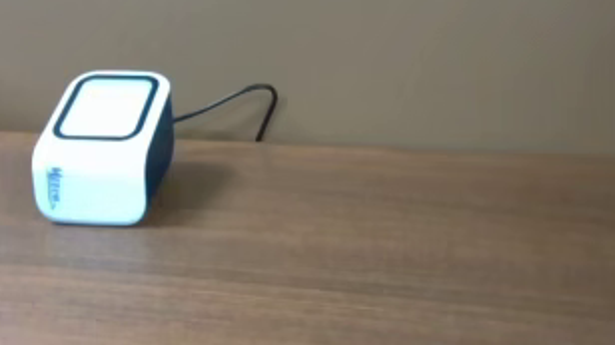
### Would a 20 centimeters slot accommodate the white barcode scanner widthwise? (yes/no)
Yes

